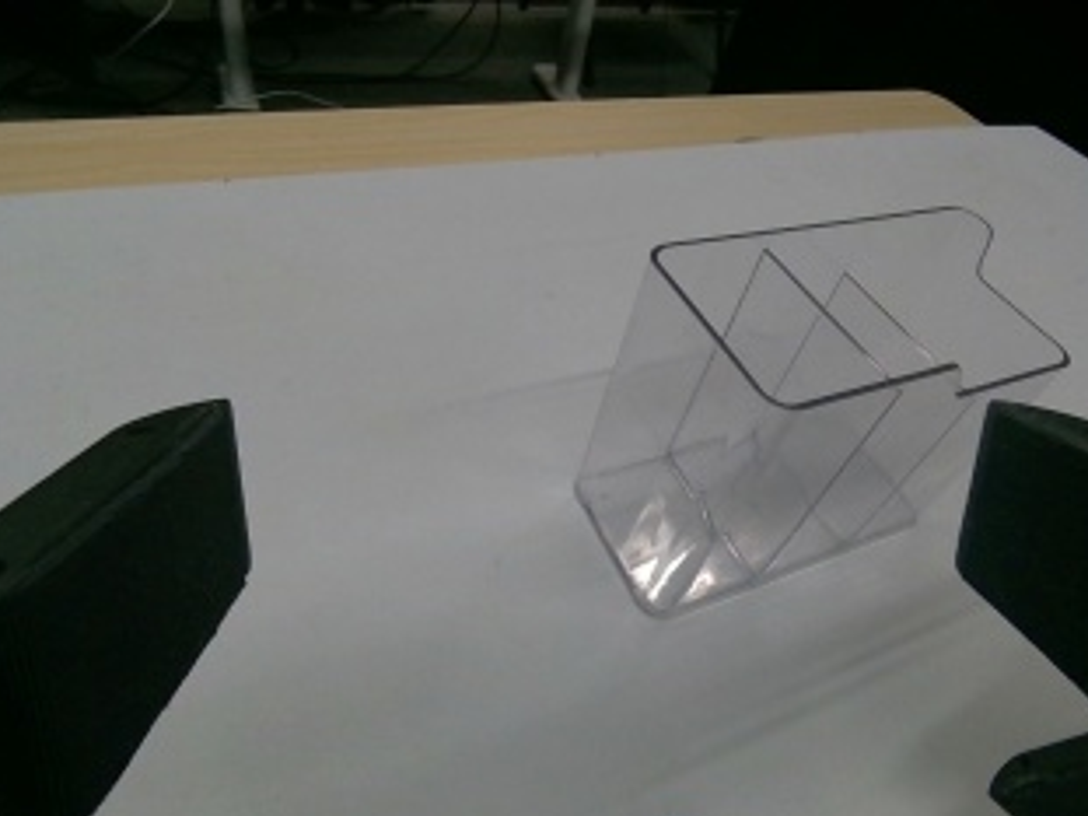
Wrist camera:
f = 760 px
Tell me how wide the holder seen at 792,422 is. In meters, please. 0.149 meters
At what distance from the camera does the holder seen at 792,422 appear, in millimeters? 173 millimeters
